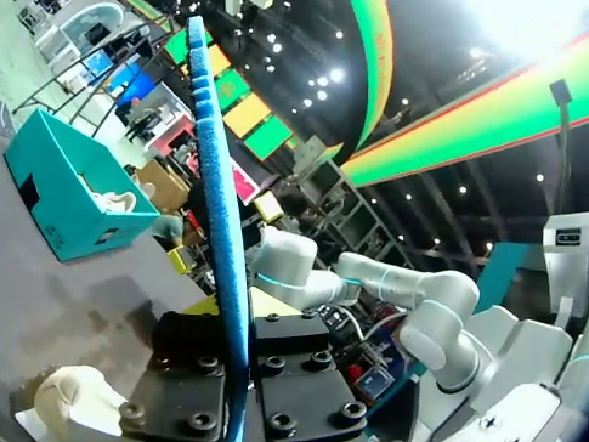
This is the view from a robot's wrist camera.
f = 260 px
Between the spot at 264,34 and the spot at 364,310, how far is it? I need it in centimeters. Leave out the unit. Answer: 624
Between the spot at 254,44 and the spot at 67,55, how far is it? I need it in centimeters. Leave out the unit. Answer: 468
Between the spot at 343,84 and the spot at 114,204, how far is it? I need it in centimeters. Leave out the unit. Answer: 554
